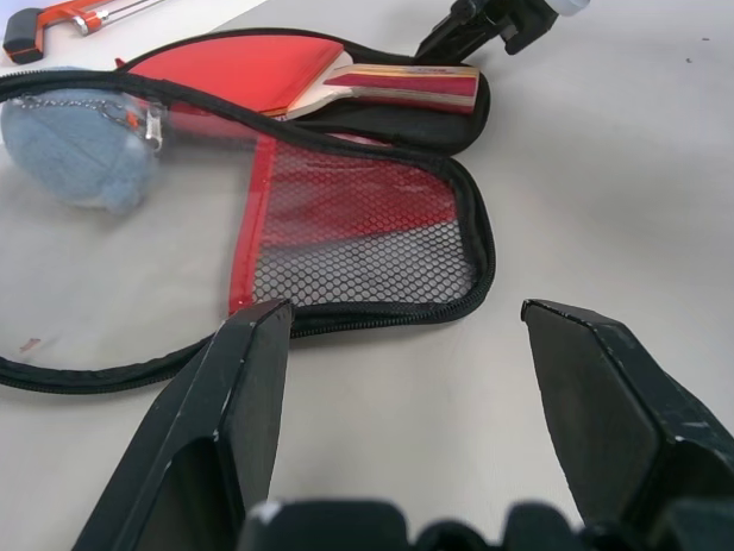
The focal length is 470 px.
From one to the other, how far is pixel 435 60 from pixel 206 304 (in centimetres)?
22.3

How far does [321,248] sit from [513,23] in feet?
0.602

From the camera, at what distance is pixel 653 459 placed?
0.060 m

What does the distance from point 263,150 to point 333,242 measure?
0.071m

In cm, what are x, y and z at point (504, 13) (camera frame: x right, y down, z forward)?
(8.1, -15.3, 27.0)

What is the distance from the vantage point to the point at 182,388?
6.6 centimetres

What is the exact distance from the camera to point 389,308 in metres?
0.185

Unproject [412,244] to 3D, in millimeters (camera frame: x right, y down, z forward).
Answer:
(21, -14, 217)

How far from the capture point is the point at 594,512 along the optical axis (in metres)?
0.072

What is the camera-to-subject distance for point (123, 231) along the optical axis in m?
0.234

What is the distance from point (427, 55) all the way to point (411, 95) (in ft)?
0.170

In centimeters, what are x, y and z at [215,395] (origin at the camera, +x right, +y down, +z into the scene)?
(-2.1, 1.6, 6.4)

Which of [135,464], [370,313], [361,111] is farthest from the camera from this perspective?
[361,111]

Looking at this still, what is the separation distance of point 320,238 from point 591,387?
158 mm

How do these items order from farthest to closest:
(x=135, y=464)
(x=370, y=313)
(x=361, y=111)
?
(x=361, y=111)
(x=370, y=313)
(x=135, y=464)

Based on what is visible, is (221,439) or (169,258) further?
(169,258)

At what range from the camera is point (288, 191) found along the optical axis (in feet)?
0.771

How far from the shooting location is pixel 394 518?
54mm

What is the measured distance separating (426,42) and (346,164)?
0.126 meters

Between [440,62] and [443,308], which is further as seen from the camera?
[440,62]

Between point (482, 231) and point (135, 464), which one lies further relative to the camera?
point (482, 231)

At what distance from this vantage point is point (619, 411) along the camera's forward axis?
0.217 ft

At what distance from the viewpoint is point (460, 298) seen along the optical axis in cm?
19.3
